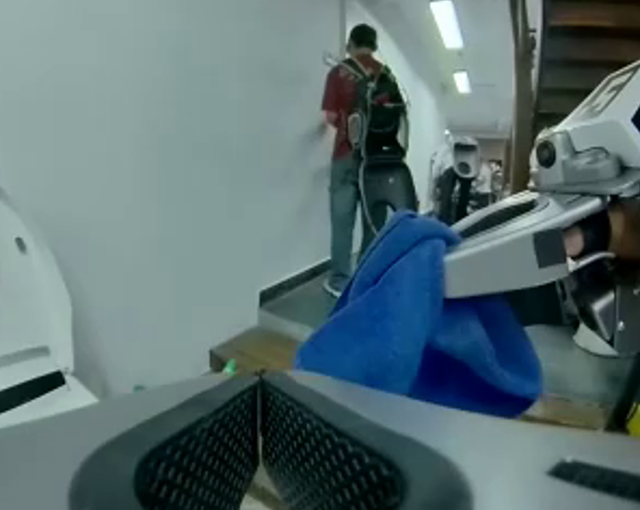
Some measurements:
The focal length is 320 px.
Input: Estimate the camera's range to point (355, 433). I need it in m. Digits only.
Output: 0.073
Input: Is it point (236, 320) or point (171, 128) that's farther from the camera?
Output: point (236, 320)
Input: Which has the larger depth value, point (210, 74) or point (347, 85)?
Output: point (347, 85)
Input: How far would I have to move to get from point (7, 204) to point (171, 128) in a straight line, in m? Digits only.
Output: 0.647
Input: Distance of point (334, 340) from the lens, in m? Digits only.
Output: 0.186
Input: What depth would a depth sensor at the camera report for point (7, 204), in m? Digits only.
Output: 0.589
